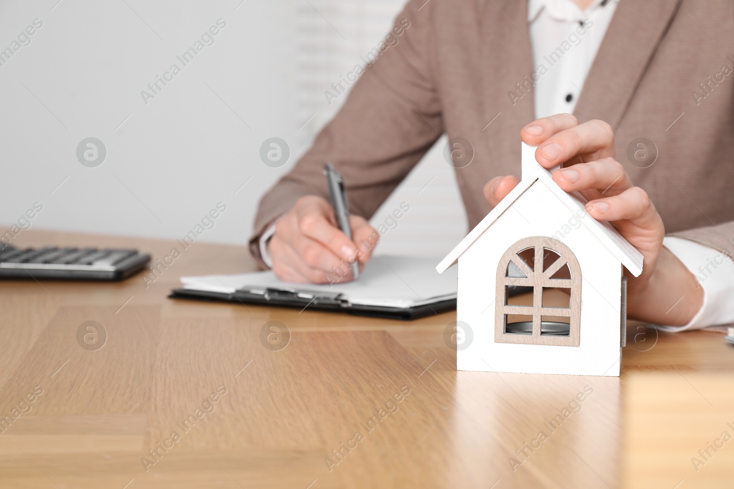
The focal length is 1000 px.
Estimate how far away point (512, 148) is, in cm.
110.8
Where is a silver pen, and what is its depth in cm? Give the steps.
Position in the image: (340, 206)
Opposite edges: (330, 162), (358, 277)
Span in the image = √((358 − 330)² + (277 − 162)²) = 118 px
True span ≈ 11.7 cm
Depth = focal length × true span / span in the image = 1000 × 11.7 / 118 = 99.2 cm
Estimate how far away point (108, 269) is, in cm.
103.0
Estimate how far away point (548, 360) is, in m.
0.721
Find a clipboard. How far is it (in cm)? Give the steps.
Position in the image: (314, 302)
Opposite edges: (171, 291), (453, 309)
Span in the image = √((453 − 171)² + (309 − 291)²) = 283 px
True span ≈ 25.2 cm
Depth = focal length × true span / span in the image = 1000 × 25.2 / 283 = 89.0 cm
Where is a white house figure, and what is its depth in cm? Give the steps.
Position in the image: (542, 264)
Opposite edges: (535, 147), (546, 371)
Span in the image = √((546 − 535)² + (371 − 147)²) = 224 px
True span ≈ 16.2 cm
Depth = focal length × true span / span in the image = 1000 × 16.2 / 224 = 72.3 cm
